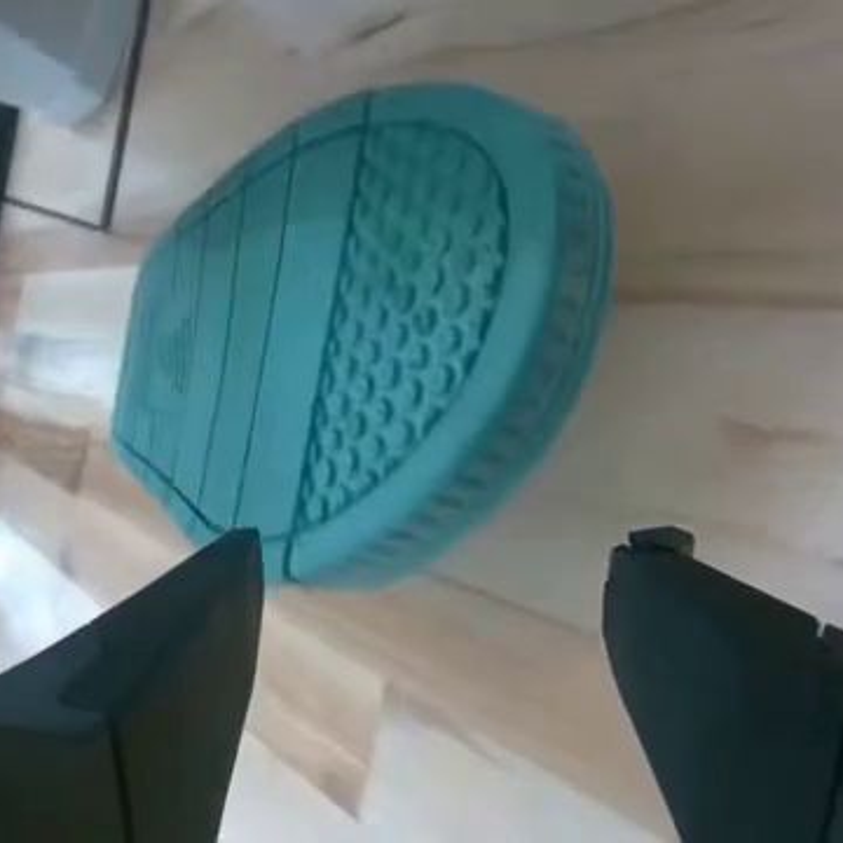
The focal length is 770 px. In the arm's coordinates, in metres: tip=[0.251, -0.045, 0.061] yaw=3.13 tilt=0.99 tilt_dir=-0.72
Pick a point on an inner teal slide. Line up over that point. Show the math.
Inner teal slide: at (373, 289)
Spot straight below the gripper: (696, 567)
Error right in the picture ~ -0.020 m
Error up in the picture ~ 0.049 m
Picture right, in the arm's axes = (cos(yaw), sin(yaw)) = (cos(3.13), sin(3.13)) = (-1.000, 0.012)
Picture up, in the arm's axes = (-sin(yaw), cos(yaw)) = (-0.012, -1.000)
Move = error right * picture right + error up * picture up = -0.020 * (-1.000, 0.012) + 0.049 * (-0.012, -1.000) = (0.019, -0.049) m
Target = tip + move = (0.251, -0.045) + (0.019, -0.049) = (0.270, -0.094) m
Length of the move = sqrt(0.019**2 + (-0.049)**2) = 0.053 m
Lined up to begin with (within 0.02 m)? 0.053 >= 0.02, so no
